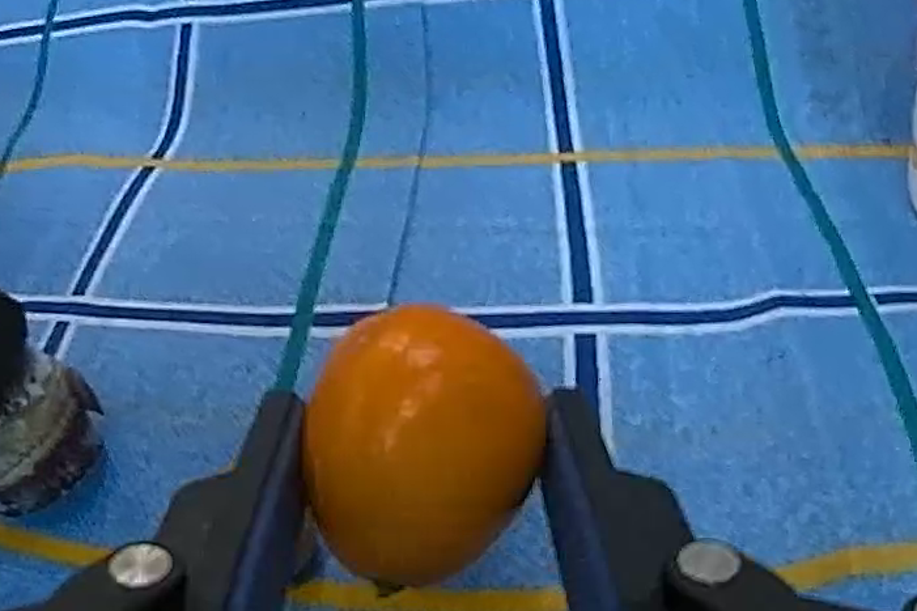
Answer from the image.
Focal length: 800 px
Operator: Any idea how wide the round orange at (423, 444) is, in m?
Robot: 0.033 m
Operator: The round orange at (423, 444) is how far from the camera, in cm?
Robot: 10.0 cm
